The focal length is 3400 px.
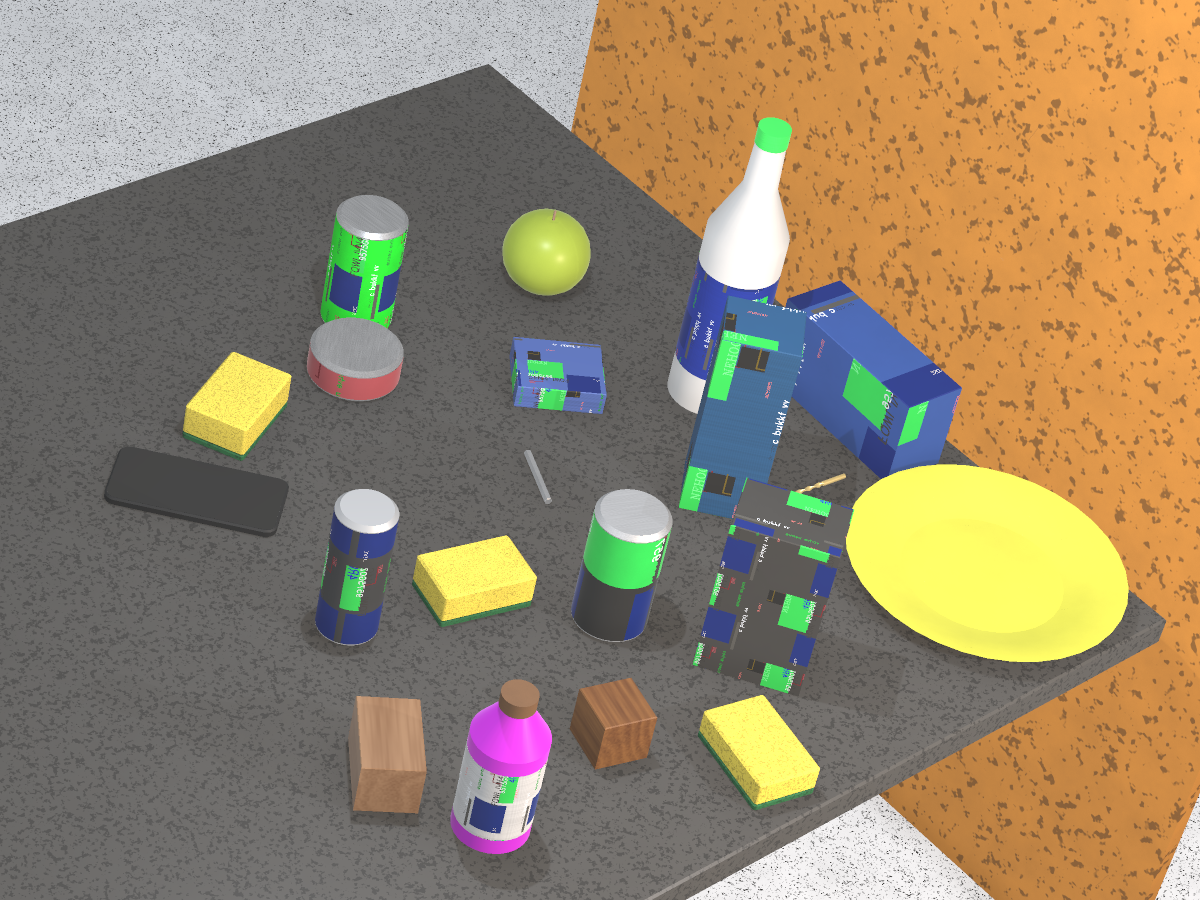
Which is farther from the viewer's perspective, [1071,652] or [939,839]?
[939,839]

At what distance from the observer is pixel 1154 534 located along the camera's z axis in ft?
10.60

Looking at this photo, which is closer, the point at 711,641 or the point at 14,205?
the point at 711,641

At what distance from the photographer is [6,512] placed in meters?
2.87

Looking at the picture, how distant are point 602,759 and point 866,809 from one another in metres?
0.95

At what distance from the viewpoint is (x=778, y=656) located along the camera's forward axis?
2.85 metres

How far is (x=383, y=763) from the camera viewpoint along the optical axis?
2.65 meters

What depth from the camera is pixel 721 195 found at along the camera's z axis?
3548 millimetres

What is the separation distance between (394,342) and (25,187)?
1281 millimetres

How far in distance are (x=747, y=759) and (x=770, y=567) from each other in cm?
15.9

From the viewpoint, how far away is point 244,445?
295.7 centimetres

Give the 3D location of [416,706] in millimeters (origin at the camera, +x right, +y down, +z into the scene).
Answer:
(-146, 204, 2707)

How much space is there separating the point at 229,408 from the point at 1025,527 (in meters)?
0.73

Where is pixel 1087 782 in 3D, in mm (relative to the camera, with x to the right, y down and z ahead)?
(490, 334, 3415)

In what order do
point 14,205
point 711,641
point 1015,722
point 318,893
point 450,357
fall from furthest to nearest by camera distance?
point 14,205, point 1015,722, point 450,357, point 711,641, point 318,893

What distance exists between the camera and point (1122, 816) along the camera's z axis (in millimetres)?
3393

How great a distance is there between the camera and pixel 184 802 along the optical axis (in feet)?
8.69
